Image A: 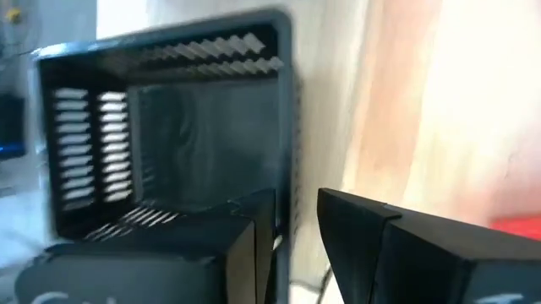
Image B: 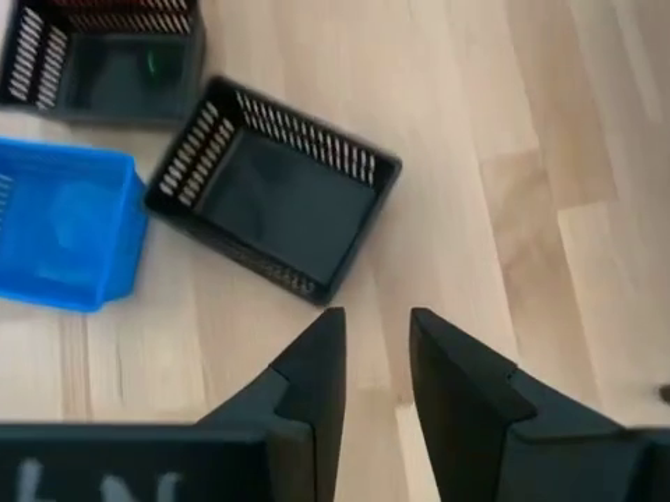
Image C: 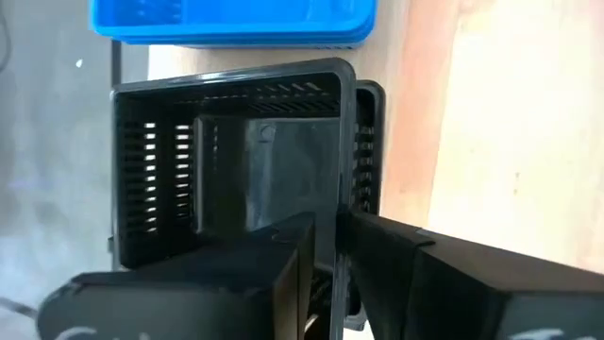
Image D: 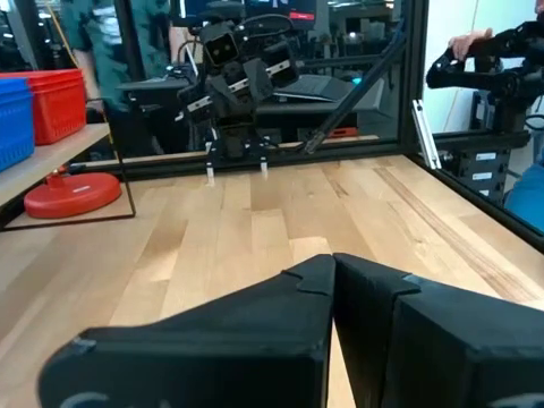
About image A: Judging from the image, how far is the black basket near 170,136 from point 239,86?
4.8 inches
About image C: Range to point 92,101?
54.0 inches
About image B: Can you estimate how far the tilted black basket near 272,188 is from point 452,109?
6.1 inches
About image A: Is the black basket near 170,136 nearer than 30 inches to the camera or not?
yes
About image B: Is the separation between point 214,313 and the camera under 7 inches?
no
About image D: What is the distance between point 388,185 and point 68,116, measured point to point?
21.5 inches
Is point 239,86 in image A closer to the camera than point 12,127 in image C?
yes
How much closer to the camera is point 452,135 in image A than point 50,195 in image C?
48.2 inches
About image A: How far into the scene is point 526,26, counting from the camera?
9.1 inches
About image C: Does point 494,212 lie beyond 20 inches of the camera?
no
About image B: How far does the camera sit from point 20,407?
13.6 inches
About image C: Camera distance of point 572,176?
10.9 inches
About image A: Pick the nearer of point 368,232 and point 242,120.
point 368,232
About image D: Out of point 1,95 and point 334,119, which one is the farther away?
point 334,119
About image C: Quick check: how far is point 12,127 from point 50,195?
17.8 inches
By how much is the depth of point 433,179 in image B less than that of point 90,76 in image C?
40.3 inches
